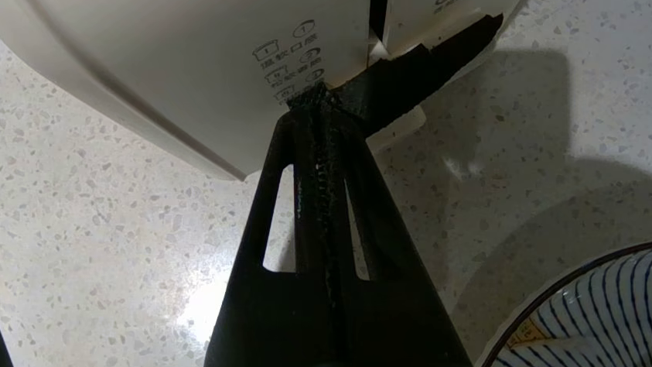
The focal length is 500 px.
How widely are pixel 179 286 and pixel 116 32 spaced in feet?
0.55

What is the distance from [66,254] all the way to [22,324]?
1.49 inches

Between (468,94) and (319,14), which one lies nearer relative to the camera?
(319,14)

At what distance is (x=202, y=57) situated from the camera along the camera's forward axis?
83 millimetres

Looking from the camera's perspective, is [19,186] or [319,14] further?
[19,186]

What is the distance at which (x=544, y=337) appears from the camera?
0.20 meters

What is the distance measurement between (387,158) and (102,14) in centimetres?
16.6

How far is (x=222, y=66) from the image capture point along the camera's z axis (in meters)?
0.09

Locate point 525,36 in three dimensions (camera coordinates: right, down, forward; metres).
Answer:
(0.086, -0.064, 0.224)

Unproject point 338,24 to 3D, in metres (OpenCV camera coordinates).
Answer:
(0.002, -0.031, 0.095)

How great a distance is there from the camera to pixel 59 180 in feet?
0.72

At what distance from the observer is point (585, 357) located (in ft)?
0.68

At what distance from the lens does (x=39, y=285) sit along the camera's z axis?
0.716 ft

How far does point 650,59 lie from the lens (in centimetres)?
22.3

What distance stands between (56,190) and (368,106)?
0.557 feet

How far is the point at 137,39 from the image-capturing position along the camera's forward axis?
0.07m

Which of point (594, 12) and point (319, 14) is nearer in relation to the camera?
point (319, 14)

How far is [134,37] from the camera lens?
7.1 cm

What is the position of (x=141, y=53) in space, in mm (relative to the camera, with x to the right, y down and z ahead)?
(-29, -20, 74)

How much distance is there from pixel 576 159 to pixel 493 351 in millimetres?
89

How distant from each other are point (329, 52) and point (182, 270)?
0.486ft
